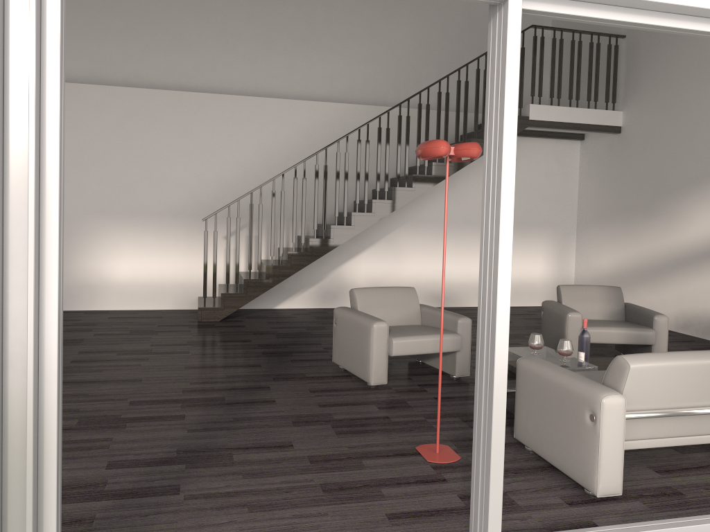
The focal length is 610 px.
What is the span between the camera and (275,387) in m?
4.82

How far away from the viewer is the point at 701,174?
24.7 ft

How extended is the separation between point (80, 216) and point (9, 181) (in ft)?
22.4

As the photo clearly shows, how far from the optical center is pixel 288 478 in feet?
10.4

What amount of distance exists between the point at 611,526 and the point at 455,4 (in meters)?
9.36

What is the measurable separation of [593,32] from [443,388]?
6.27 metres

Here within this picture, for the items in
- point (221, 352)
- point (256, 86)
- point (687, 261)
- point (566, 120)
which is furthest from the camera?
point (256, 86)

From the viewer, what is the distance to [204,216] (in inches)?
336

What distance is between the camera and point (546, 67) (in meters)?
10.8

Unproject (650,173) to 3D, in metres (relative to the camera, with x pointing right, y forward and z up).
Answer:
(4.02, 8.38, 0.94)

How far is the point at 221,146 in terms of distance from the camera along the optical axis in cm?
855

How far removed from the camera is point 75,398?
4398mm

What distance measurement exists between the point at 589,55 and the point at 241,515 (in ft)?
26.8

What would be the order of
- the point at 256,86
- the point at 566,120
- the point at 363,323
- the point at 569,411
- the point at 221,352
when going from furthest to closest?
the point at 256,86 → the point at 566,120 → the point at 221,352 → the point at 363,323 → the point at 569,411

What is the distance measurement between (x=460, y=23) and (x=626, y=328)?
6.60 m

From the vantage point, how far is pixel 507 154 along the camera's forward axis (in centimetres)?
225

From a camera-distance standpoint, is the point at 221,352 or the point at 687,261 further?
the point at 687,261

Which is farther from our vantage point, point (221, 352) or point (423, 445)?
point (221, 352)

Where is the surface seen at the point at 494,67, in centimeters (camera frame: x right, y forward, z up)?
(53, 231, 66)

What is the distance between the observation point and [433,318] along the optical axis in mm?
5511

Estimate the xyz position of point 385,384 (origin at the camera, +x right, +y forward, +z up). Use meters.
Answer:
(0.25, 5.01, -1.16)

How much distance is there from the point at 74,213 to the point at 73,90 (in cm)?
161
